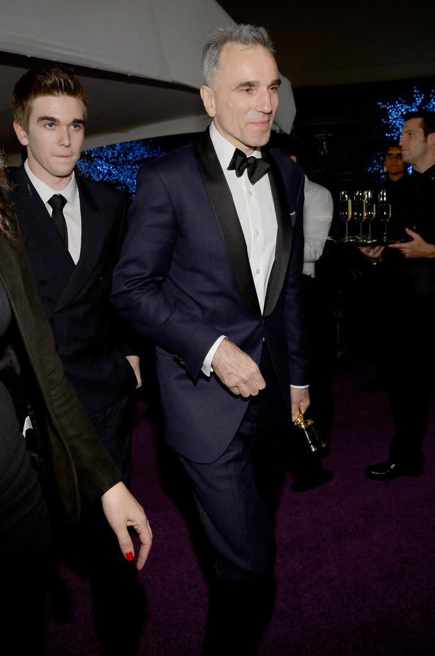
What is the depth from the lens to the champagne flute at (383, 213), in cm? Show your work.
Opposite edges: (385, 189), (384, 243)
Real size across the view ≈ 32.8 cm
Size in the image = sqrt((385 - 384)^2 + (243 - 189)^2) = 54 px
Focal length ≈ 620 px
Distance from the camera = focal length * real size / size in the image = 620 * 32.8 / 54 = 376.6 cm
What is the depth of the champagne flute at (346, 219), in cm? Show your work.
Opposite edges: (345, 191), (345, 242)
Real size across the view ≈ 33.8 cm
Size in the image = 242 - 191 = 51 px
Distance from the camera = focal length * real size / size in the image = 620 * 33.8 / 51 = 410.9 cm
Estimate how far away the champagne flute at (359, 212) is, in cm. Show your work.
Opposite edges: (359, 190), (359, 239)
Real size across the view ≈ 31.5 cm
Size in the image = 239 - 190 = 49 px
Distance from the camera = focal length * real size / size in the image = 620 * 31.5 / 49 = 398.6 cm
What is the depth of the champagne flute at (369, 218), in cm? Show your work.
Opposite edges: (369, 190), (371, 241)
Real size across the view ≈ 32.1 cm
Size in the image = sqrt((371 - 369)^2 + (241 - 190)^2) = 51 px
Distance from the camera = focal length * real size / size in the image = 620 * 32.1 / 51 = 390.2 cm
